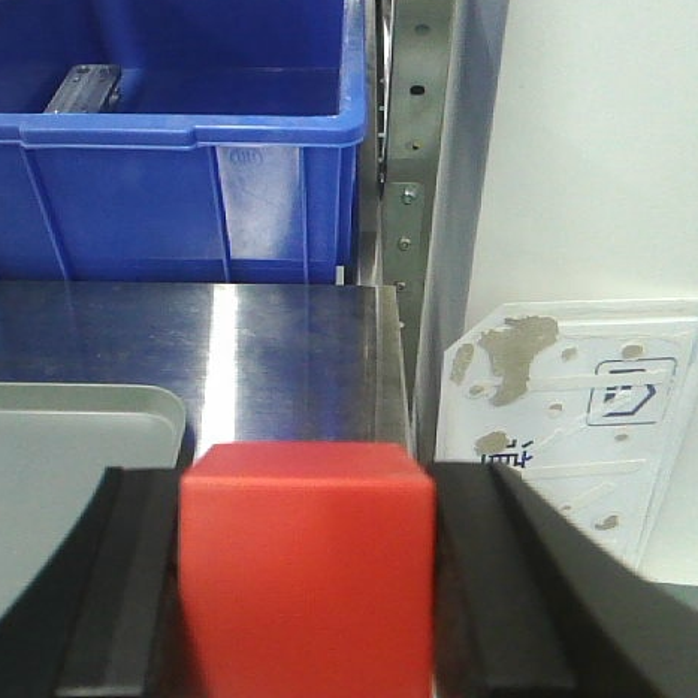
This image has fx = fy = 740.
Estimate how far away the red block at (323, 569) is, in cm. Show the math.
Physical size ≈ 3.2 cm
Opposite edges: (180, 569), (434, 569)
Size in the image = 434 - 180 = 254 px
Depth = focal length × physical size / size in the image = 740 × 3.2 / 254 = 9.3 cm
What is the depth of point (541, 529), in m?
0.090
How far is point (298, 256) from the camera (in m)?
0.587
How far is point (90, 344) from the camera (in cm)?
52.8
